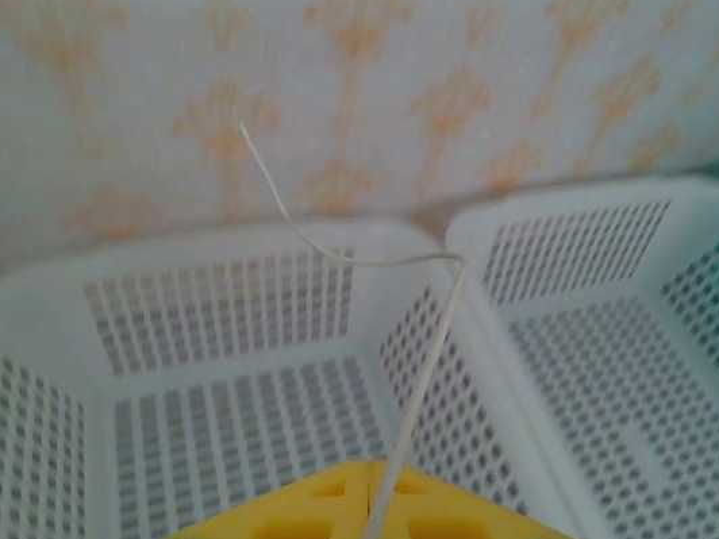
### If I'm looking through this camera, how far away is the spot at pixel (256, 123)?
Looks like 0.308 m.

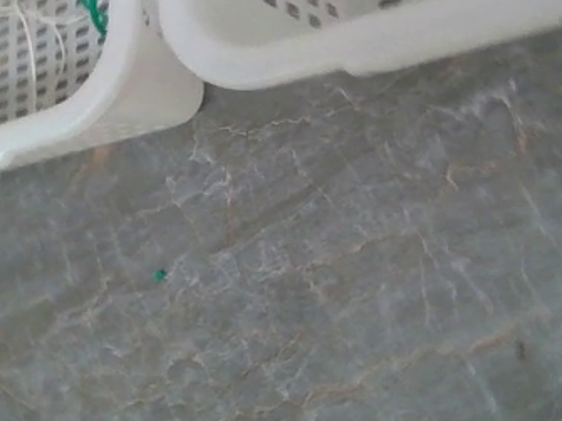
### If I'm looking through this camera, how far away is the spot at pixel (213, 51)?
Looks like 0.205 m.

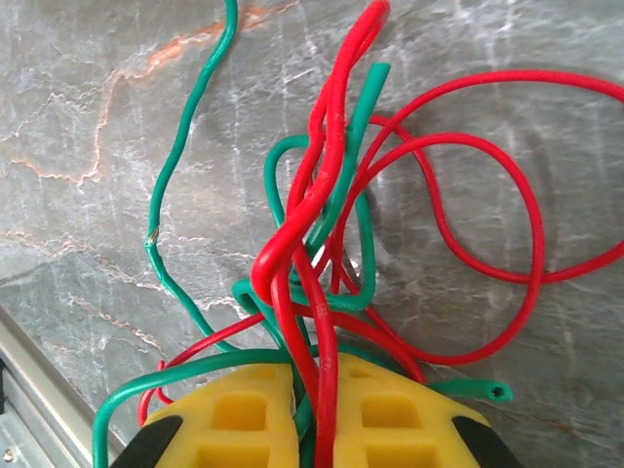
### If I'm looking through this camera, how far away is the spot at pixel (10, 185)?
Looks like 0.215 m.

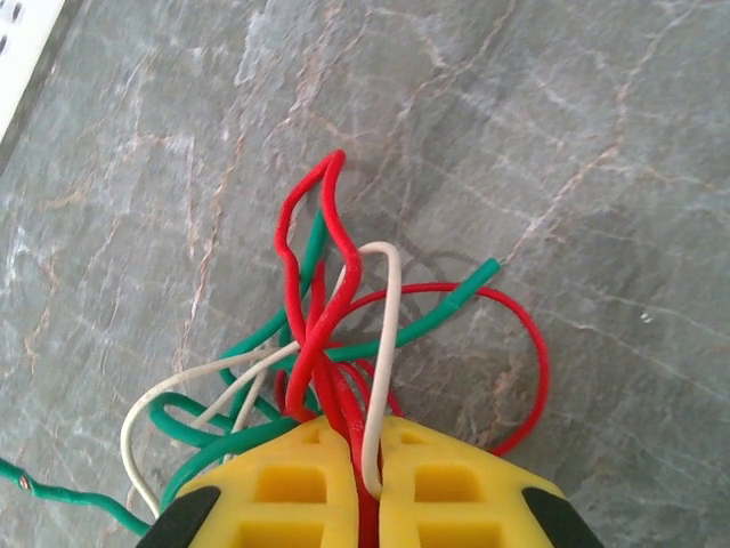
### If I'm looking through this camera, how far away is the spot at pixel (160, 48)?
Looks like 0.136 m.

